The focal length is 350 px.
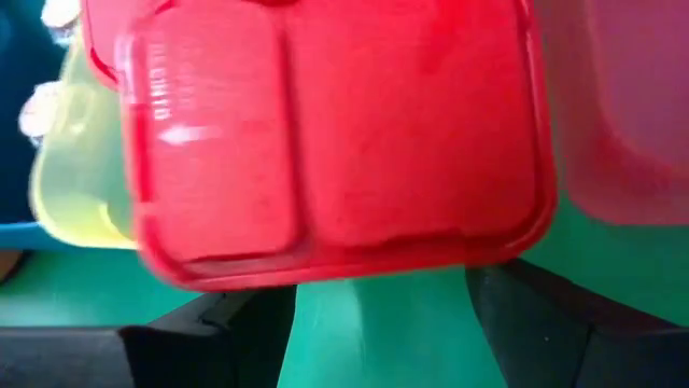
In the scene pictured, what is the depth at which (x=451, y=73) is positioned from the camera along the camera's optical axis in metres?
0.064

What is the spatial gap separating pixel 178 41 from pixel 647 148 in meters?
0.172

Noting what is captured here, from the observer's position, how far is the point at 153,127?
6.7 cm

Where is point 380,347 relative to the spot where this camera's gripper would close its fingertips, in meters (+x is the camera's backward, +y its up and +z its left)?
(-0.038, -0.043, -0.004)

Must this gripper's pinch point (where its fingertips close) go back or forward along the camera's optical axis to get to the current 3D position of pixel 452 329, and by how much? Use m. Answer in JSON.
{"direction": "forward", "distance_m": 0.032}

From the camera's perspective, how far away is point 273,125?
6.5cm

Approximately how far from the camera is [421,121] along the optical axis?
64 millimetres

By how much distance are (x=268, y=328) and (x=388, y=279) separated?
87 millimetres

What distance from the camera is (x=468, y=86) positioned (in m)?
0.064

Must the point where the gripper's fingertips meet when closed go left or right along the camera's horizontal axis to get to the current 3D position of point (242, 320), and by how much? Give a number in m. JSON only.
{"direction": "left", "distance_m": 0.029}

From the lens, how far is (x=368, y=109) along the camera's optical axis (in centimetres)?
6.4

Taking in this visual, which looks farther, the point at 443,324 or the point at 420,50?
the point at 443,324

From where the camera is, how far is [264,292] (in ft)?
0.246

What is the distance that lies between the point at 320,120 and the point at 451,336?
0.114 meters

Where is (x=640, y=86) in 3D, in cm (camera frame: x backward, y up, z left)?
(-15.0, 4.9, -12.7)

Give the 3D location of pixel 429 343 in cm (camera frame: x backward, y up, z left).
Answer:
(-14.3, -5.9, -3.3)

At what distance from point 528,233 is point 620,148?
4.54 inches

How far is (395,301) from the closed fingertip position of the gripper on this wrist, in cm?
5.0

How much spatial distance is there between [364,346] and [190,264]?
103 mm

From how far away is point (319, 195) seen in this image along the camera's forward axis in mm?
65

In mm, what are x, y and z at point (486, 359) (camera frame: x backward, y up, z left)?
(-135, -62, -54)

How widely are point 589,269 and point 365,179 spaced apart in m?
0.118

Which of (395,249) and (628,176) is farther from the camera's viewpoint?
(628,176)

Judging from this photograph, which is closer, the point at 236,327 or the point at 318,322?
the point at 236,327

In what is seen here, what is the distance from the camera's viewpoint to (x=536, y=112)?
6.4 centimetres
